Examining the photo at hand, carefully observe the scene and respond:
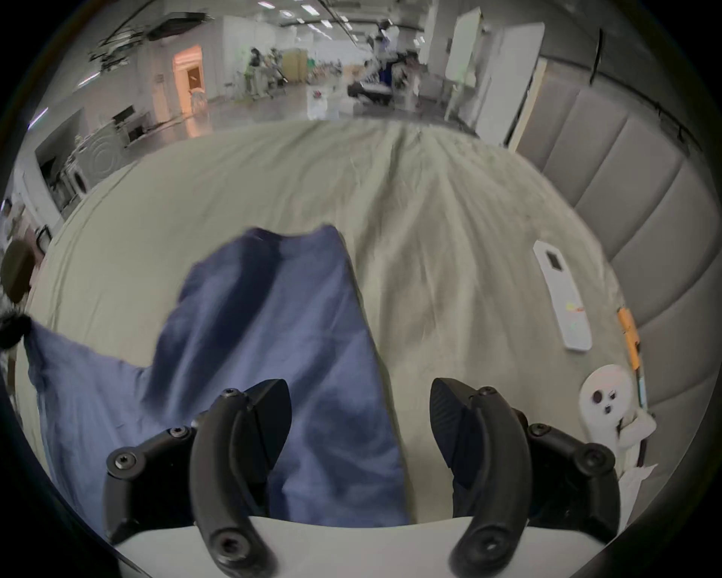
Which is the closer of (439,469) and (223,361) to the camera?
(439,469)

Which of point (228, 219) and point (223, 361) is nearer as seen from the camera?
point (223, 361)

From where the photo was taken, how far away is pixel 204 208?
216 mm

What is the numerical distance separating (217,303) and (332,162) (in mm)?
260

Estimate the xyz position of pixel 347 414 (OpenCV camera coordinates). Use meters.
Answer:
(-0.009, 0.078, 0.118)

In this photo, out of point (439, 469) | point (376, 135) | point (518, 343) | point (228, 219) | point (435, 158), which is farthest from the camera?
point (376, 135)

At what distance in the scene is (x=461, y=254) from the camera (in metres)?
0.199

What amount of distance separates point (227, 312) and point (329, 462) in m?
0.121

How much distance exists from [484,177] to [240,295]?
0.417 metres

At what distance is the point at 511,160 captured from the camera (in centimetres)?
41.8

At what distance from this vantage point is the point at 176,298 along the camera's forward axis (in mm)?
149

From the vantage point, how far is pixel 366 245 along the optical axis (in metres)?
0.194

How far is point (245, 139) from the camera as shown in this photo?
35.4cm

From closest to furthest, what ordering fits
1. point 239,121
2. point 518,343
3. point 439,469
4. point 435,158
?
point 439,469
point 518,343
point 435,158
point 239,121

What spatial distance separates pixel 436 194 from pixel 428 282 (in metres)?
0.151

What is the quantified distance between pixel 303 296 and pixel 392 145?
349 millimetres

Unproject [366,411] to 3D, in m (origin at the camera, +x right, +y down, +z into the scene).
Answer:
(0.003, 0.075, 0.119)

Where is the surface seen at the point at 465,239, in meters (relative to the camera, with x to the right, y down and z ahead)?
(0.114, -0.055, 0.212)

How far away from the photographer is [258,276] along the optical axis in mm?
158

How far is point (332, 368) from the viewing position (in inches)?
5.28

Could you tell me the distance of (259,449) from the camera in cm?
6.3

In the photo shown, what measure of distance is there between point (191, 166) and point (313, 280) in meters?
0.402

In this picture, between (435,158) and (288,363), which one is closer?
(288,363)
